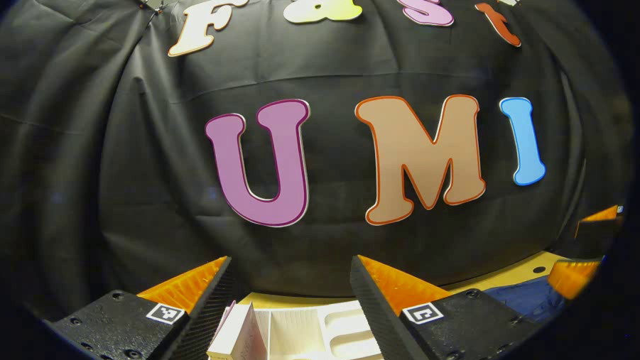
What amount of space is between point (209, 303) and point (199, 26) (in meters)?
0.937

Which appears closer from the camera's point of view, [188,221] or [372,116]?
[372,116]

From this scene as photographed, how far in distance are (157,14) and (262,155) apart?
109.5 cm

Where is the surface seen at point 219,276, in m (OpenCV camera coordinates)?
(-0.056, 0.066, 0.113)

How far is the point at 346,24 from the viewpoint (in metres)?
0.462

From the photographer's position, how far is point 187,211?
571 millimetres

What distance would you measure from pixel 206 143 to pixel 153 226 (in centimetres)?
32.1

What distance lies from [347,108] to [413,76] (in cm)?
18.8

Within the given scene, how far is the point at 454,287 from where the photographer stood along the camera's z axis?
0.531 metres

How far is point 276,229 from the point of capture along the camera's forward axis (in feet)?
1.755

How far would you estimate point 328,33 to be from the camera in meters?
0.471

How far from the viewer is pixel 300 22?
48.9 cm

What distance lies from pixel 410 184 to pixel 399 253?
194 millimetres

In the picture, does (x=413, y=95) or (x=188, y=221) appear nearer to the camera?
(x=413, y=95)

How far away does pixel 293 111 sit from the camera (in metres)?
0.405

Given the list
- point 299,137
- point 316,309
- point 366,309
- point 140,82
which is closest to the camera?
point 366,309

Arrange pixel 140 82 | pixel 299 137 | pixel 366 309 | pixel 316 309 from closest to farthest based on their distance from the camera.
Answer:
pixel 366 309, pixel 316 309, pixel 299 137, pixel 140 82

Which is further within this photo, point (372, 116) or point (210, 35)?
point (210, 35)

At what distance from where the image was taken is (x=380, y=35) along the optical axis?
0.449 metres

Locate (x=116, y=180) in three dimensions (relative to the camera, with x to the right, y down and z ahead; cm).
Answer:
(-57.7, 2.3, 45.7)

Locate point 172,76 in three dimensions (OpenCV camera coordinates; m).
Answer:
(-0.486, -0.383, 0.562)

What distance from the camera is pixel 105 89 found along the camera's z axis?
1.369 ft

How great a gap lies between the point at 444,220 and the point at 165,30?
4.156 feet
